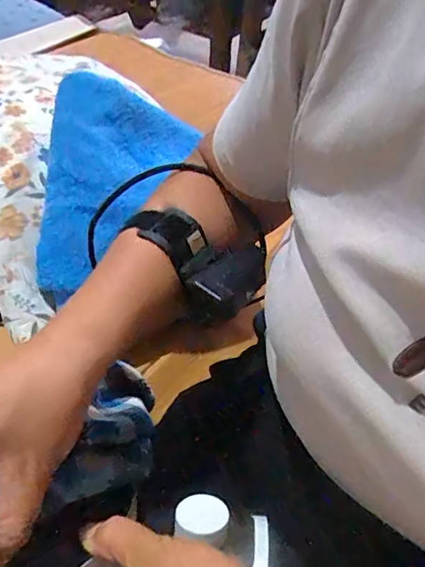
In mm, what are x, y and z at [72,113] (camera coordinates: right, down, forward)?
(-145, -174, 542)

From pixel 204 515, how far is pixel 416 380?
0.180m

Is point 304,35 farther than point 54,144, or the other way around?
point 54,144

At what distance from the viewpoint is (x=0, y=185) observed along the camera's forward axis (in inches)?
22.24

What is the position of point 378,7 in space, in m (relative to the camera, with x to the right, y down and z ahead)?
(0.068, -0.114, 0.218)

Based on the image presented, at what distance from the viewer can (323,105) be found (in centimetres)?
24.5

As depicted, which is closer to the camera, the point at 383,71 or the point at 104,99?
the point at 383,71

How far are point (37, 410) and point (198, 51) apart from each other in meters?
1.580

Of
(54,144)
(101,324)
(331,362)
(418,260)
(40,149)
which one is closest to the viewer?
(418,260)

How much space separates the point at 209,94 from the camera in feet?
3.445

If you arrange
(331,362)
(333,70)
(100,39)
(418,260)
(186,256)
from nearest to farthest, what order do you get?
(418,260)
(333,70)
(331,362)
(186,256)
(100,39)

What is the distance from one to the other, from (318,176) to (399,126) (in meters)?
0.052

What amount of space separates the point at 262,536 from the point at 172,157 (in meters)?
0.431

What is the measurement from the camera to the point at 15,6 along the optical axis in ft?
4.175

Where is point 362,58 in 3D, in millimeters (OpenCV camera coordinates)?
(65, -97, 226)

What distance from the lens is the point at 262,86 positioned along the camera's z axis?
1.011 feet

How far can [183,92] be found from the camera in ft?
3.427

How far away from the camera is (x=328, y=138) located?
244mm

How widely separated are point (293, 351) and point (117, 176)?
12.97 inches

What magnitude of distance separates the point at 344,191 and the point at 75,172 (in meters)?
0.362

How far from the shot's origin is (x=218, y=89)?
1050 mm

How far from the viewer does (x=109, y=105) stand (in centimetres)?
55.3

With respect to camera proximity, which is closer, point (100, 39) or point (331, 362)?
point (331, 362)
